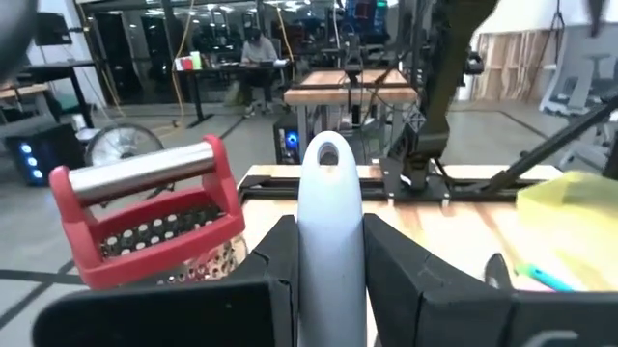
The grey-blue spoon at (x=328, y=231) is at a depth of 89 mm.
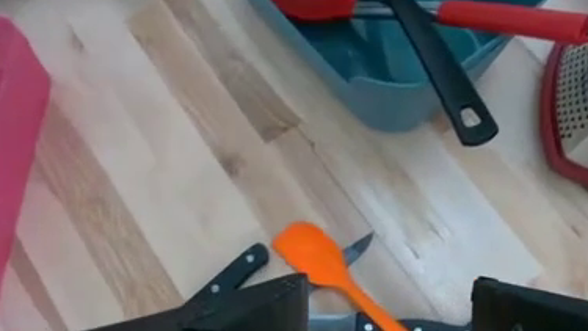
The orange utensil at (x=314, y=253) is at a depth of 423 mm.
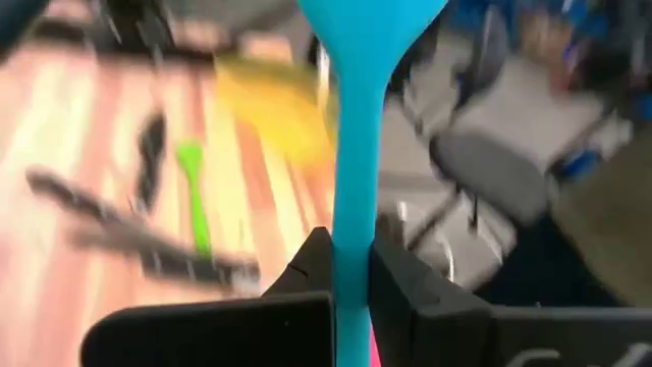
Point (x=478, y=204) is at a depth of 954 mm.
